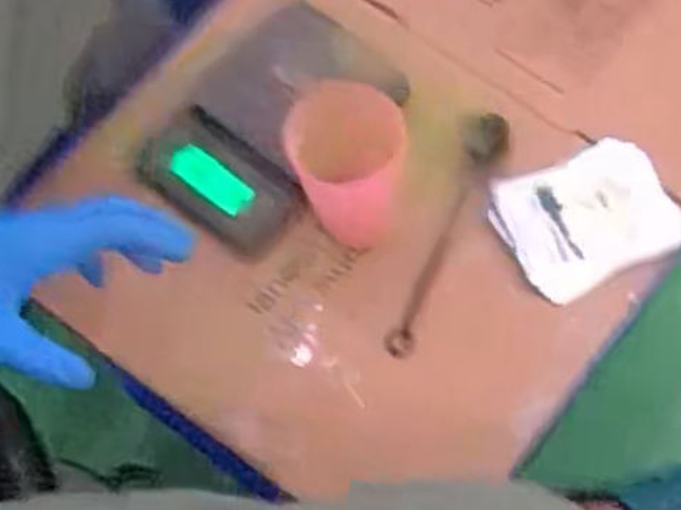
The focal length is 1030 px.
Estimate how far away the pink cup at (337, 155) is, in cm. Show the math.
Edges: (345, 80), (345, 247)
Actual size parallel to the image plane ≈ 12.2 cm
Size in pixels = 247 - 80 = 167 px
Depth = focal length * actual size / size in pixels = 1030 * 12.2 / 167 = 75.2 cm
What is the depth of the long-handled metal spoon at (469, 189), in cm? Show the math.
Edges: (495, 112), (403, 358)
Actual size parallel to the image plane ≈ 19.9 cm
Size in pixels = sqrt((495 - 403)^2 + (358 - 112)^2) = 263 px
Depth = focal length * actual size / size in pixels = 1030 * 19.9 / 263 = 77.9 cm
